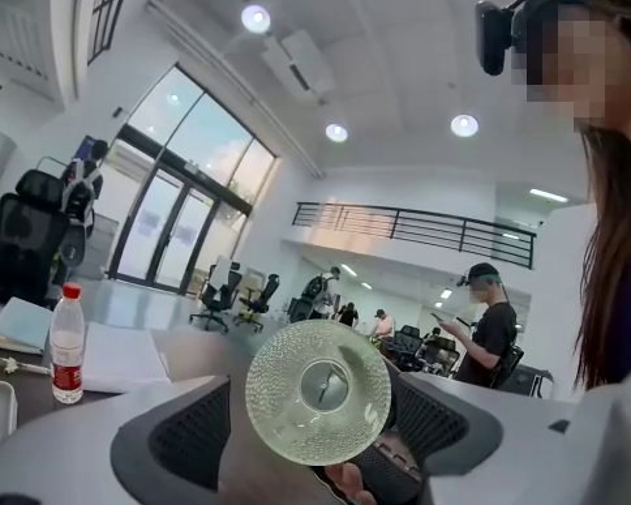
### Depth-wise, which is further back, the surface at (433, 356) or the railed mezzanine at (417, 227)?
The farther one is the railed mezzanine at (417, 227).

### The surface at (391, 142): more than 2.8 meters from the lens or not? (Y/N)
Y

